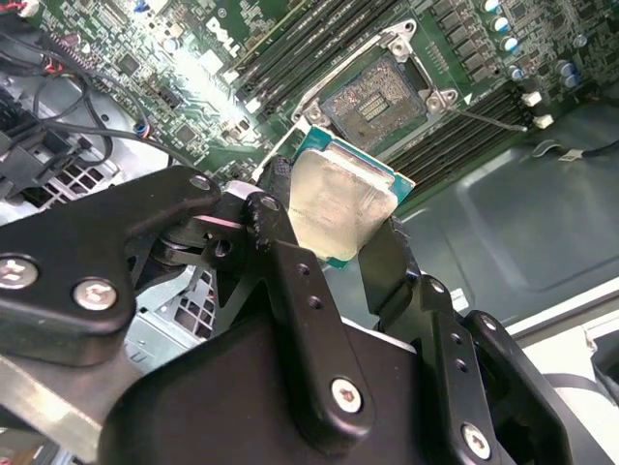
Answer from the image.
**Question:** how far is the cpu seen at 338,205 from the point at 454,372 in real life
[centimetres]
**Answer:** 7.9 cm

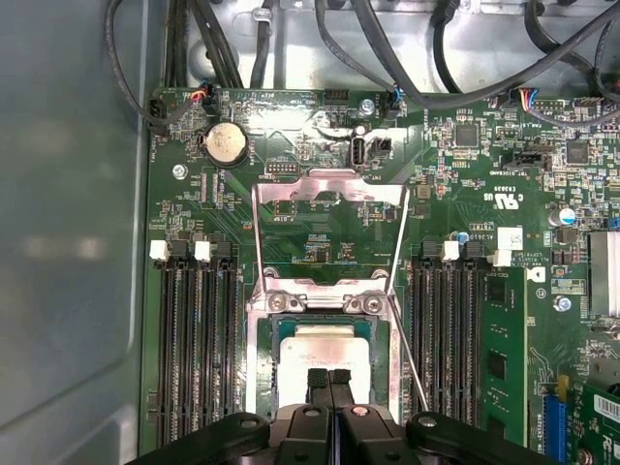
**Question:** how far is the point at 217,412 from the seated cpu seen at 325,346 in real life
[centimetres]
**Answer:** 6.2 cm

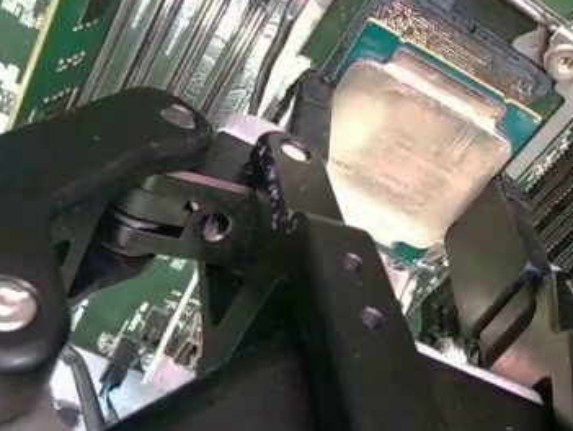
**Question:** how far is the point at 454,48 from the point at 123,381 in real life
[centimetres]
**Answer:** 17.2 cm

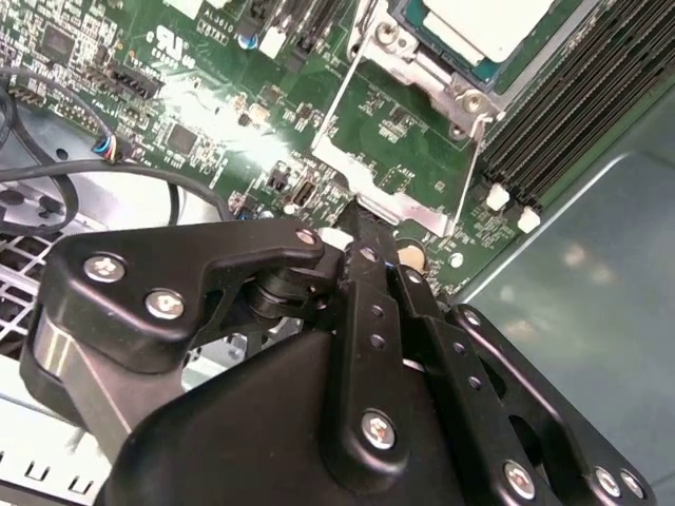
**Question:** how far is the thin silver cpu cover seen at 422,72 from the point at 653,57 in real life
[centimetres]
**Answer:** 9.5 cm

